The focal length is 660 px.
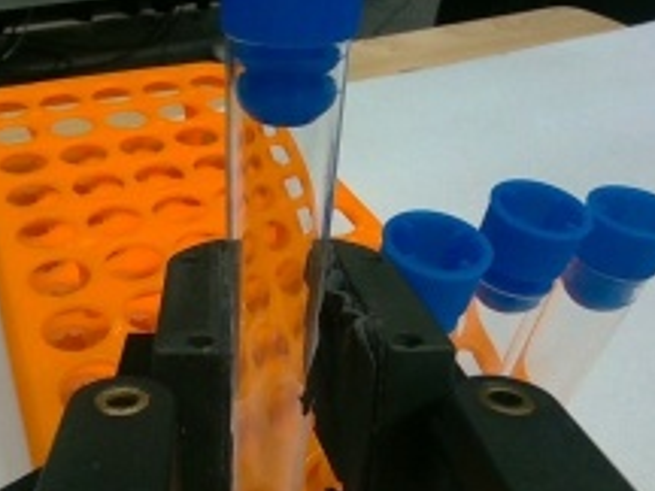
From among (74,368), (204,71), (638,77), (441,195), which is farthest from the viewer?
(638,77)

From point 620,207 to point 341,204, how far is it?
0.375ft

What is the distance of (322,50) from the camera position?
0.064m

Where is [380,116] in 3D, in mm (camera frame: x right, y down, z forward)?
(29, -75, 398)

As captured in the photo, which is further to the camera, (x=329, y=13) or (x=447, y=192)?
(x=447, y=192)

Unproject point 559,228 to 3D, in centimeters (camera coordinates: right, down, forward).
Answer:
(3.7, -0.3, 11.6)

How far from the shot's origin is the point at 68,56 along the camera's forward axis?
6.029 feet

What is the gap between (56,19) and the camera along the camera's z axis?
1.944 m

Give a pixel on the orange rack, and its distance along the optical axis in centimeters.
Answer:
(86, 231), 20.1 centimeters

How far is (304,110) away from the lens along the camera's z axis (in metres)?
0.067

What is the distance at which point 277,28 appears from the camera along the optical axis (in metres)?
0.061

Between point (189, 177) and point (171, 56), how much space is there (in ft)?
5.984

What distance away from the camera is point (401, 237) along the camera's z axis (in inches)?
3.74

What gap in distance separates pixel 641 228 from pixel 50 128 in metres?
0.210

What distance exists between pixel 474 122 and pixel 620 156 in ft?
0.257

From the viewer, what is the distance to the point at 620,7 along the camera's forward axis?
1.195m

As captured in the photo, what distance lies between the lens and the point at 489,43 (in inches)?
22.23

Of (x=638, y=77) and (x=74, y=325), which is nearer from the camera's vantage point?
(x=74, y=325)
